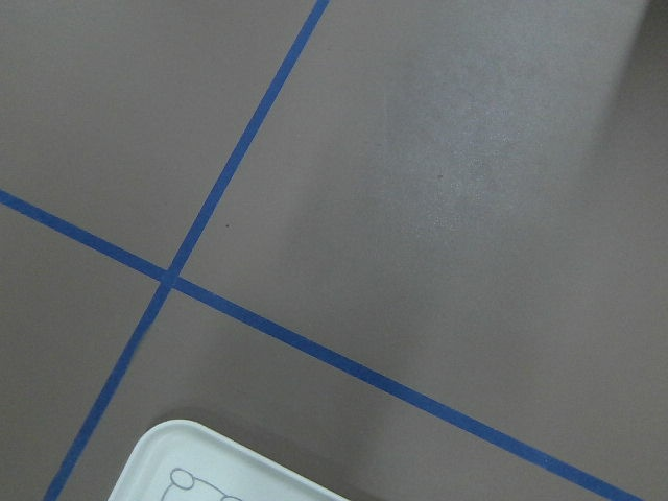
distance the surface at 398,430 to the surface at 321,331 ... 9.0 centimeters
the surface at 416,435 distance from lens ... 34.9 centimeters
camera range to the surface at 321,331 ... 36.4 centimeters
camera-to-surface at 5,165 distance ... 39.6 centimeters
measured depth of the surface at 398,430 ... 35.0 centimeters
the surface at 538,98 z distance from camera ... 39.3 centimeters
